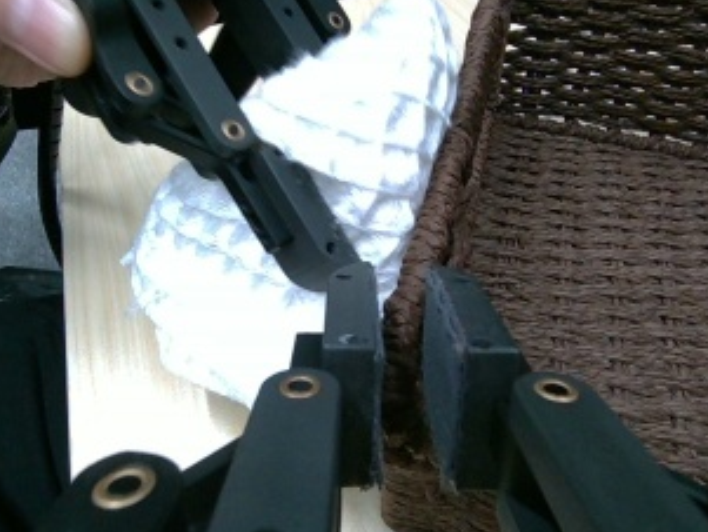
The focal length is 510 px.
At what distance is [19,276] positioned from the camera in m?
0.999

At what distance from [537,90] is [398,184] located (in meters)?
0.213

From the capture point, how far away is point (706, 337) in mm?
225

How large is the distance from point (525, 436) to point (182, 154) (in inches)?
4.04

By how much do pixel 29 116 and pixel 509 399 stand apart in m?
0.400

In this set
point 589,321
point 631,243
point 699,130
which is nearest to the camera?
point 589,321

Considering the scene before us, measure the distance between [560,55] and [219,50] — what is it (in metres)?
0.200

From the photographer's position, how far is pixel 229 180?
127 millimetres

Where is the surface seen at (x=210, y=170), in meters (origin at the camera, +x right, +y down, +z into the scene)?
(-0.036, -0.024, 0.129)

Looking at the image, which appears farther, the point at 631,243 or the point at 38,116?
the point at 38,116

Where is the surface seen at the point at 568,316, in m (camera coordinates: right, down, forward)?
(0.096, 0.023, 0.230)

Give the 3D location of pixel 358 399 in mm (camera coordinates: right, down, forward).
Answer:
(1, 19, 75)

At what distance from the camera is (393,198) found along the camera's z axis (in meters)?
0.127

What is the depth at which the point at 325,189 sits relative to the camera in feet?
0.413

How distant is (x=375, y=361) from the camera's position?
0.074m

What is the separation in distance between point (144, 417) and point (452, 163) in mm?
169

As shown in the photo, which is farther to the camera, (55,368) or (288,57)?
(55,368)

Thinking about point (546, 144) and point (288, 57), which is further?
point (546, 144)

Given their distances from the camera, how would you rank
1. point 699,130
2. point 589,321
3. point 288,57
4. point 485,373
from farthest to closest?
point 699,130 → point 589,321 → point 288,57 → point 485,373

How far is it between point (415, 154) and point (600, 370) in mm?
141

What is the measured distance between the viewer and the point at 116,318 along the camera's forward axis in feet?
0.821

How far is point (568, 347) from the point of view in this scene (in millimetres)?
220

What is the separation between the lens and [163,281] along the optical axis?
163mm
